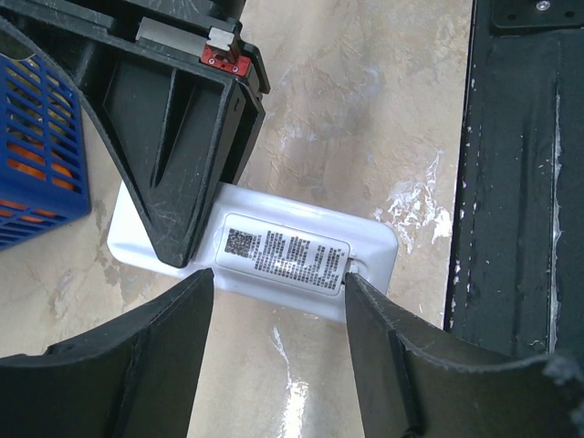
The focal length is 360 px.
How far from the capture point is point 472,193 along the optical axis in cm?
26.8

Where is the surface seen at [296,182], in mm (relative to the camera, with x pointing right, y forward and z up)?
(-2, 309, 34)

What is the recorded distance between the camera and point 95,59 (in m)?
0.138

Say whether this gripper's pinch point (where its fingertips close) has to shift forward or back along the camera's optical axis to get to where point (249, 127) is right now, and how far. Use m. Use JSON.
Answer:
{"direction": "forward", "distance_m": 0.030}

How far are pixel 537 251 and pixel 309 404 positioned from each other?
195 millimetres

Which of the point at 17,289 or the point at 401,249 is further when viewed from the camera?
the point at 17,289

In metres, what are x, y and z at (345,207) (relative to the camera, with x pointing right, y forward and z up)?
(0.039, 0.293, 0.012)

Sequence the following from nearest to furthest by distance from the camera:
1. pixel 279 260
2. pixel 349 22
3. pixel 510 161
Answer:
pixel 279 260 < pixel 510 161 < pixel 349 22

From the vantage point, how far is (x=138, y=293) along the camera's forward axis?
319 mm

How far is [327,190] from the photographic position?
0.301 m

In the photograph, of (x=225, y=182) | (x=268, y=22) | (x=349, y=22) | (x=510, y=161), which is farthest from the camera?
(x=268, y=22)

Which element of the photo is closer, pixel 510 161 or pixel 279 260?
pixel 279 260

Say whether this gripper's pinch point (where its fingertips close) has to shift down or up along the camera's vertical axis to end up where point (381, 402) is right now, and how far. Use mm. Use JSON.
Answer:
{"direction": "down", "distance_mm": 21}

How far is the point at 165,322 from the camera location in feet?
0.307

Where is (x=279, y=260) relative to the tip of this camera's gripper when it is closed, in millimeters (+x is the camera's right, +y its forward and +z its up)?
(1, 2, 8)

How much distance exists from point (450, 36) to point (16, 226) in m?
0.429

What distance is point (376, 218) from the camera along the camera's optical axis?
0.284 meters

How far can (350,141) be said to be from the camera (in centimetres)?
30.7

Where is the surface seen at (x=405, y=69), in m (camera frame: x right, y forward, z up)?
(0.095, 0.312, 0.134)

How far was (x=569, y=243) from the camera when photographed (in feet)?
0.782

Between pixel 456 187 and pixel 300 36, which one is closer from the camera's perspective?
pixel 456 187

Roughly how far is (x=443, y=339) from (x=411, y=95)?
0.270 m

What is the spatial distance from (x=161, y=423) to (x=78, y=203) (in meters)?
0.308

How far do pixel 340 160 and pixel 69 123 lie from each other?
28.6 centimetres

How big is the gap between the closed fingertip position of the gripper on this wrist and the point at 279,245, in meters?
0.015

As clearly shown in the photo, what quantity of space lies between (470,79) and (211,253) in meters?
0.264

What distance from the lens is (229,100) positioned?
13.1cm
